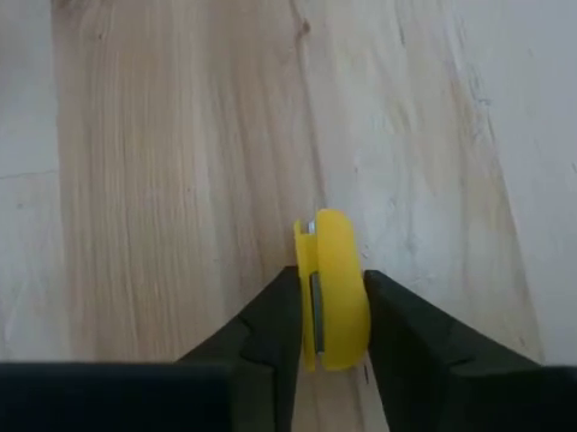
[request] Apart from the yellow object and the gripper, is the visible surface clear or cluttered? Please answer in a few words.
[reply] Clear of other objects
[request] What distance separates the small yellow stapler located at 332,288 from the camera?
[reply] 0.093 metres
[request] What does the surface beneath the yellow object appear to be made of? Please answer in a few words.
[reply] Wood
[request] From this vantage point, how far off is point 572,239?
[reply] 0.114 metres
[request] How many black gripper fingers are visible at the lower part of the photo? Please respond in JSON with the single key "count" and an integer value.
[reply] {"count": 2}
